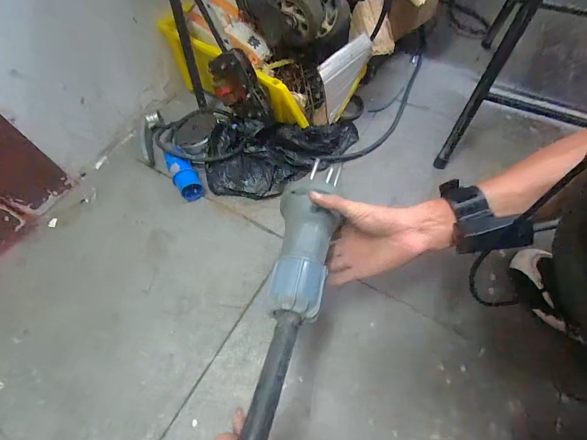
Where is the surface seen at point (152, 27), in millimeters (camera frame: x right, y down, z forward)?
(-278, -379, 597)

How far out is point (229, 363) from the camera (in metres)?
0.461

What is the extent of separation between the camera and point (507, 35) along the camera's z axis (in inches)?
28.49

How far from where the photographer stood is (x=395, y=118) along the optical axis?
69.8cm

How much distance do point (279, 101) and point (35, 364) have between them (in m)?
0.576

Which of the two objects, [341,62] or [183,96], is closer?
[341,62]

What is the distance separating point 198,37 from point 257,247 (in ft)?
1.354

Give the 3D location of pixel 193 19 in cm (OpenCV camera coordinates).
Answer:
(-17.9, -35.8, 54.3)

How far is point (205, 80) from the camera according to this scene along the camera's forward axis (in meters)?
0.653

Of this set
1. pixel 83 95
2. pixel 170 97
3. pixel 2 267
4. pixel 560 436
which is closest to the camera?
pixel 560 436

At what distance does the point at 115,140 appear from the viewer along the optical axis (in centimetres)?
64.8

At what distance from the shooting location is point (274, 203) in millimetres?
591

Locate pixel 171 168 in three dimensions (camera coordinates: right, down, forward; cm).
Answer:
(-23.8, -10.1, 59.2)

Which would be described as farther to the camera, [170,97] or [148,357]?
[170,97]

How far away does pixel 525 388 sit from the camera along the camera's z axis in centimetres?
42.7

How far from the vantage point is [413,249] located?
0.357m

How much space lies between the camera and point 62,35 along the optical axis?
0.516 m

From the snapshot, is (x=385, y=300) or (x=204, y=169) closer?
(x=385, y=300)

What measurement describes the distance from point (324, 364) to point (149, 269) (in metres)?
0.335

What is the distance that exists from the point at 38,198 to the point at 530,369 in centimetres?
86.2

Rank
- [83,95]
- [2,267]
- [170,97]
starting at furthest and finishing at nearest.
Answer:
1. [170,97]
2. [83,95]
3. [2,267]

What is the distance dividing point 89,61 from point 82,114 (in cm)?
9.9

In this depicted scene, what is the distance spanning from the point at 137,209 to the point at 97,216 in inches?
3.12
